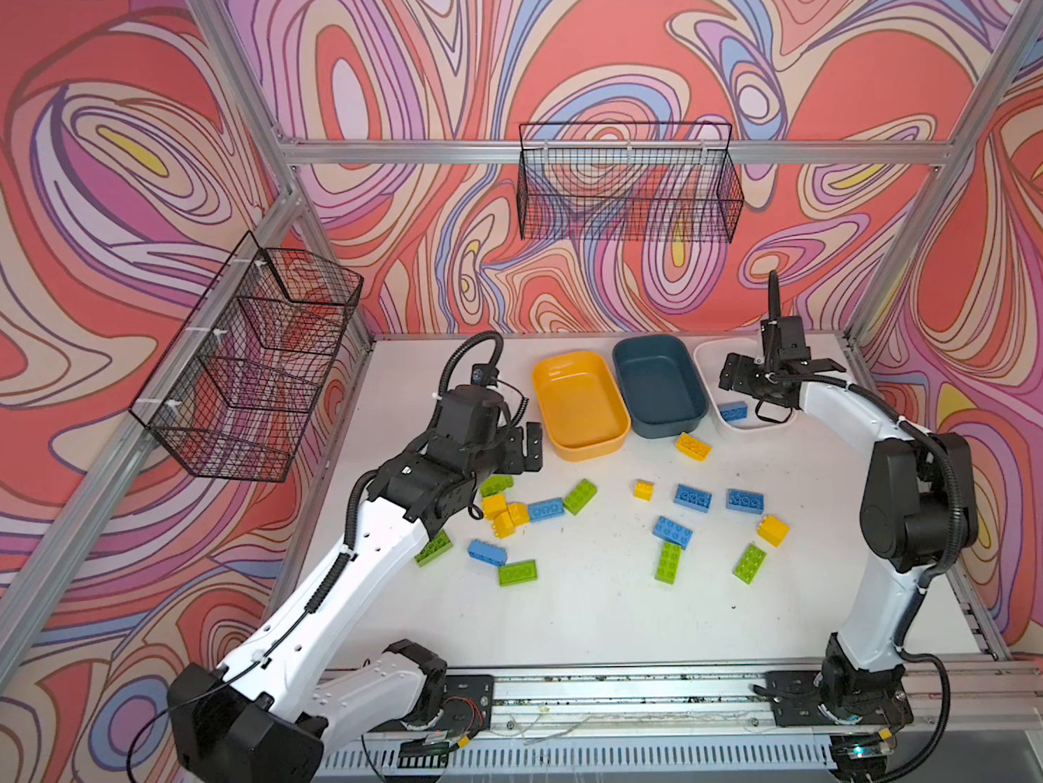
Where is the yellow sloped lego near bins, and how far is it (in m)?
(691, 446), 1.025 m
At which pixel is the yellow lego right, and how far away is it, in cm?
(772, 530), 90.9 cm
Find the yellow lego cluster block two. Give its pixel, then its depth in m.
(516, 515), 0.918 m
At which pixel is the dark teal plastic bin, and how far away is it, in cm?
(664, 376), 114.3 cm
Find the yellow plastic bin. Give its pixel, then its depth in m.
(586, 411), 1.101 m
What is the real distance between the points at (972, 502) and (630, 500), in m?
0.55
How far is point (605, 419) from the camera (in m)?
1.07
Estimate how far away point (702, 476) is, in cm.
99.6
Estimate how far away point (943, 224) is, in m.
0.99
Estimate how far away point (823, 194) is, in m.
1.03
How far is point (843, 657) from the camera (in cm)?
66.3
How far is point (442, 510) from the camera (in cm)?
51.5
